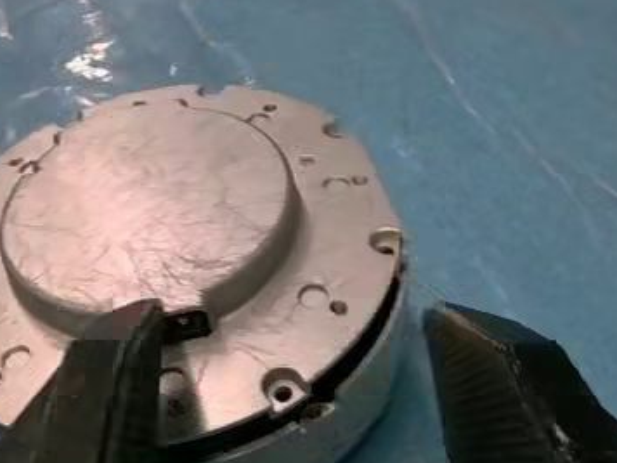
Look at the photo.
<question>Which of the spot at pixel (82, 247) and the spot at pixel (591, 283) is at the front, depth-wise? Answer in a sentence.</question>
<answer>It's the spot at pixel (82, 247).</answer>
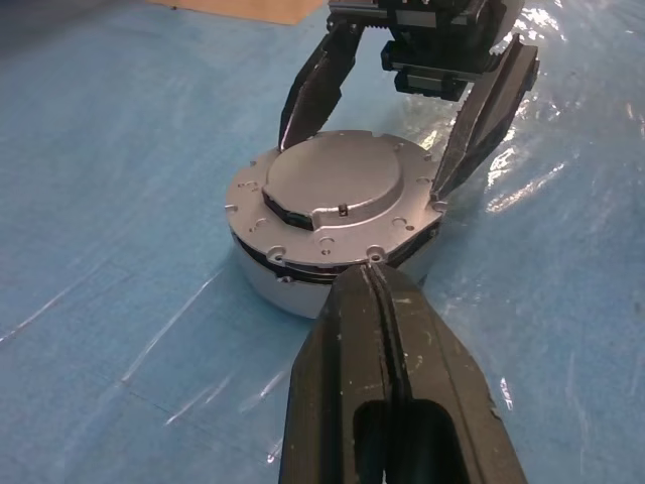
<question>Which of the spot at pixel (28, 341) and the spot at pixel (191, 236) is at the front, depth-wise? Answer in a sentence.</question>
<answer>It's the spot at pixel (28, 341).</answer>
